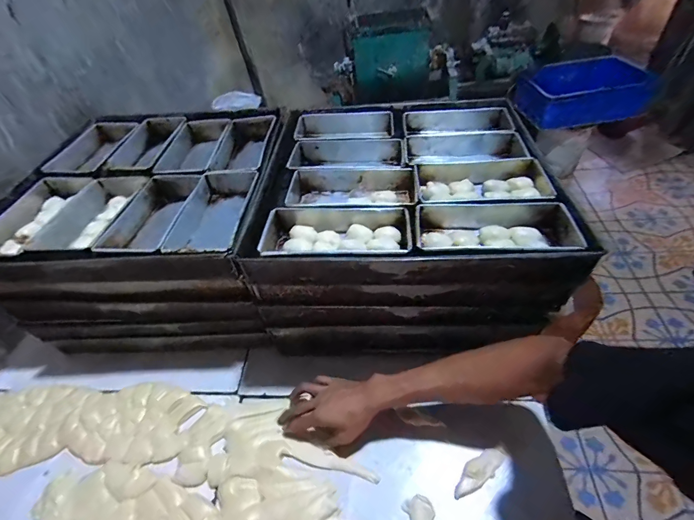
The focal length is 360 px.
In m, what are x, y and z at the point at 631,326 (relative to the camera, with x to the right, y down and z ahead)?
(1.231, 0.285, 1.536)

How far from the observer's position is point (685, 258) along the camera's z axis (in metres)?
1.740

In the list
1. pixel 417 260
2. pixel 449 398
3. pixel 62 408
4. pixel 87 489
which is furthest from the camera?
pixel 62 408

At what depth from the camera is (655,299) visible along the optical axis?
1.667 metres

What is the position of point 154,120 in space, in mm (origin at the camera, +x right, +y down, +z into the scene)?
(-445, -322, 820)

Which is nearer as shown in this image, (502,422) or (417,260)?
(417,260)

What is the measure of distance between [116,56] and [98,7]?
0.179m

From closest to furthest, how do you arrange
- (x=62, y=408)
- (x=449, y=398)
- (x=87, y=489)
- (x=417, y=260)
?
1. (x=417, y=260)
2. (x=449, y=398)
3. (x=87, y=489)
4. (x=62, y=408)

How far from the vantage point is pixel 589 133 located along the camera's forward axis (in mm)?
2184

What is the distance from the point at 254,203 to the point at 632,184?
2.470 metres

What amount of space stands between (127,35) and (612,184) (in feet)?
8.665

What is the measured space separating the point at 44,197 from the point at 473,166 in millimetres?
781

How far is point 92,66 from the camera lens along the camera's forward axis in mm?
1391

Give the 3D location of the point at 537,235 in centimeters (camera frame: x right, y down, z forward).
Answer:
(26.7, -3.5, 49.8)

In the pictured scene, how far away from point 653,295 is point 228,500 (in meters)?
2.008

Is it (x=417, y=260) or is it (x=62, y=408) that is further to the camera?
(x=62, y=408)

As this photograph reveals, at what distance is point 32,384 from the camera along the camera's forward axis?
2.203ft

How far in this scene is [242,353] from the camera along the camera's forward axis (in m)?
0.675

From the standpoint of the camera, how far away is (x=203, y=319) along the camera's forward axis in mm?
608

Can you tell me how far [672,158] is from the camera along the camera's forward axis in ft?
7.039

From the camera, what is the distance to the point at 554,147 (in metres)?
2.185

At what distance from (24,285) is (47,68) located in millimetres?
1113

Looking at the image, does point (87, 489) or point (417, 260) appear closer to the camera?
point (417, 260)
